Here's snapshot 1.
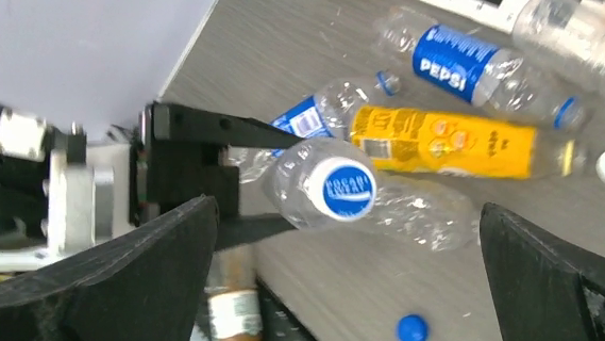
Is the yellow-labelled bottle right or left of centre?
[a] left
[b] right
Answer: b
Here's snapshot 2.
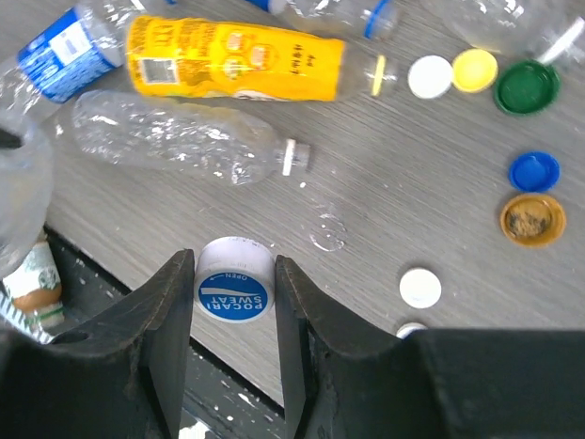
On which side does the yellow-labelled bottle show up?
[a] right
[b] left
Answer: b
